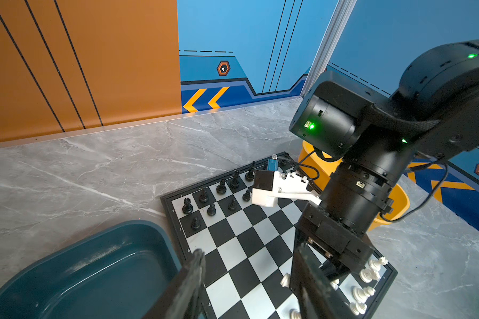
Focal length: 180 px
How big is the gap between the gripper tips and the black pawn at (221, 188)?
26.3 centimeters
Looking down the gripper's axis, how far ahead of the tips is the dark teal tray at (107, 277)?
8.9 centimeters
In gripper-forward terms, how far away is the white pawn at (361, 294) from the tips?
9.3 centimeters
which direction should the robot hand go, and how much, to face the dark teal tray straight on
left 19.1 centimeters, down 15.9 centimeters
